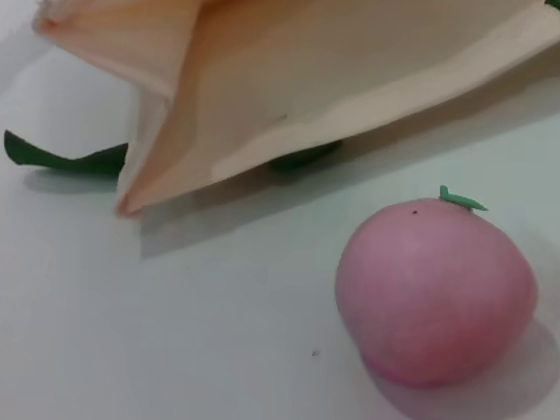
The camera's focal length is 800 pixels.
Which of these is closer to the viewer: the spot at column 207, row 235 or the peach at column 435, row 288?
The peach at column 435, row 288 sits closer.
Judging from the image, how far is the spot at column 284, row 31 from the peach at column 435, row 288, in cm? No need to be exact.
Around 22 cm.
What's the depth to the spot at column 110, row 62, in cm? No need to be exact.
About 38 cm.
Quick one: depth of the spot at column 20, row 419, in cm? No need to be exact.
34 cm from the camera.
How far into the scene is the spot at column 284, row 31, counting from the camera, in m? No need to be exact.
Maybe 0.43 m.
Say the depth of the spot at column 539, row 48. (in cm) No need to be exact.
I'd estimate 36 cm.
